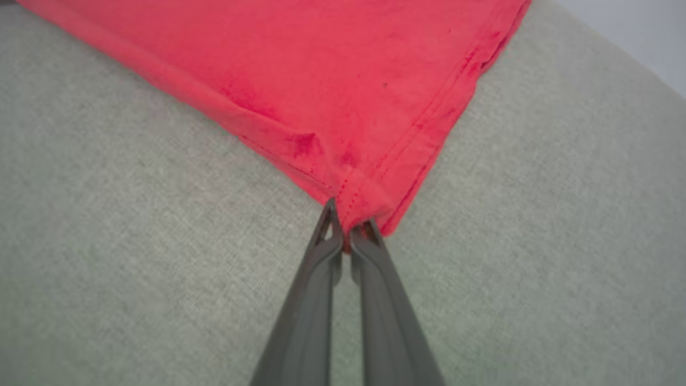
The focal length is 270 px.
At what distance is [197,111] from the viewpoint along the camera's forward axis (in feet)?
0.477

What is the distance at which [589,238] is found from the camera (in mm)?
159

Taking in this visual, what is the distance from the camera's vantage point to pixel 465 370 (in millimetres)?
130

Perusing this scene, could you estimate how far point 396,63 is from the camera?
0.558 ft

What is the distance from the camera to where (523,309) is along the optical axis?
14.1 centimetres

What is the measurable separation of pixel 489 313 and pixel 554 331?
40mm

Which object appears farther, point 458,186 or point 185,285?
point 458,186

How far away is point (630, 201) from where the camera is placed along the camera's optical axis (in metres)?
0.173

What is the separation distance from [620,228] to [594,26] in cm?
20.5

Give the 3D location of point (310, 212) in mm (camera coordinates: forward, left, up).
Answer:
(139, 17, -10)

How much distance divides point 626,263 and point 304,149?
209 millimetres

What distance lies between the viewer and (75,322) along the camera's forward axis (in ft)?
0.398

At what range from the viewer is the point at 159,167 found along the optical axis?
0.449 ft

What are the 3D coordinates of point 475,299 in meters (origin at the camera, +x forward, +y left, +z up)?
(0.139, -0.069, -0.055)

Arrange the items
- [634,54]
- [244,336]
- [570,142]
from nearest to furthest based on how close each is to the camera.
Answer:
[244,336]
[570,142]
[634,54]

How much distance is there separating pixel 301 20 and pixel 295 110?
66 millimetres

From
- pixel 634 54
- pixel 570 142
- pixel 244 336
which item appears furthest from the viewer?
pixel 634 54

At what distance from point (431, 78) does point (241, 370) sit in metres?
0.191

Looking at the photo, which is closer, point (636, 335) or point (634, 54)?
point (636, 335)

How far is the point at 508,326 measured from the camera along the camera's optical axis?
0.453 feet

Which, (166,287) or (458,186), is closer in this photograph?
(166,287)

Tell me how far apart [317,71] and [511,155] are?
13.0 cm

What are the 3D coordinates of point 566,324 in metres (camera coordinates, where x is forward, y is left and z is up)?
(0.143, -0.122, -0.072)
